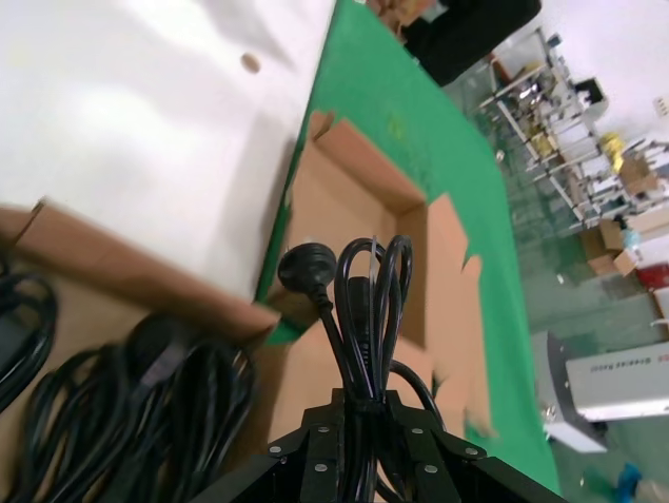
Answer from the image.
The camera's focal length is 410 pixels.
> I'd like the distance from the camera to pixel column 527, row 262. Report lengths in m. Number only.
3.513
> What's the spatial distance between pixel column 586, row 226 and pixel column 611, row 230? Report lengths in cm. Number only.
29.9
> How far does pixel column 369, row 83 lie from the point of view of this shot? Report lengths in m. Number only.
0.708
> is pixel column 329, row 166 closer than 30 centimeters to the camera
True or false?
False.
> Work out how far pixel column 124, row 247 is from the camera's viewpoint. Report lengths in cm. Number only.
25.5
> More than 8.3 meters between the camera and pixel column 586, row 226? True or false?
False.
